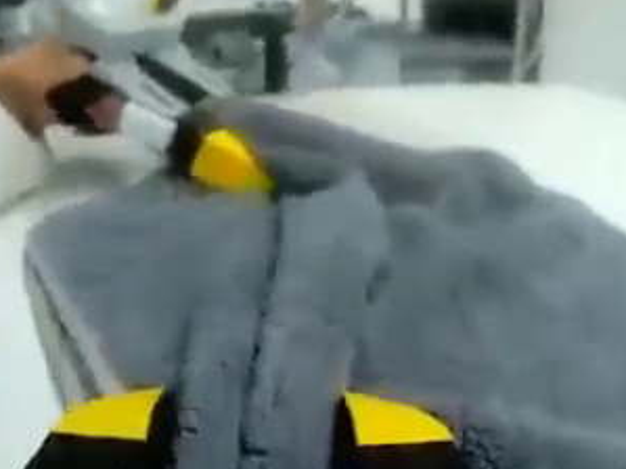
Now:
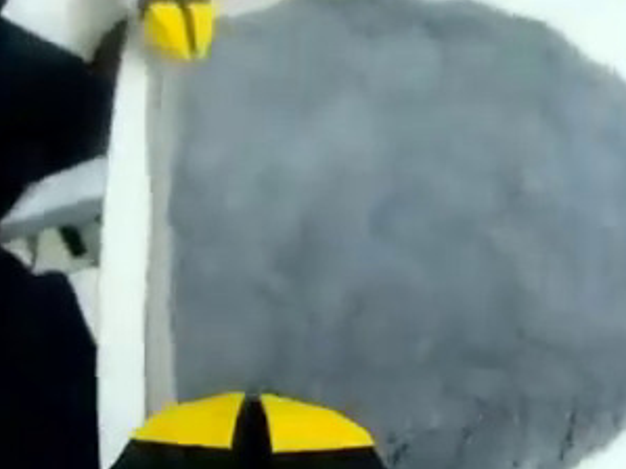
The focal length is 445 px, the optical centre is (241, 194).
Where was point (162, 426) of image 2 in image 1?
on the gripper
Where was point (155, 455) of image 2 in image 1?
on the gripper
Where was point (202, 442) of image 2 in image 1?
on the gripper
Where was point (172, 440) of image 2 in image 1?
on the gripper
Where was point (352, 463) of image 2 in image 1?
on the gripper
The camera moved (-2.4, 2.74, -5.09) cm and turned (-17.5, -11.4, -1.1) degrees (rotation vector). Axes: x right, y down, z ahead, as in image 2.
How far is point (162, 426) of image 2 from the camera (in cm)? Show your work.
Same point in image 1: it moves with the camera, so can't triangulate
Depth ≈ 8.8 cm
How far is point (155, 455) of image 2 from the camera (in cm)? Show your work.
Same point in image 1: it moves with the camera, so can't triangulate
Depth ≈ 7.7 cm
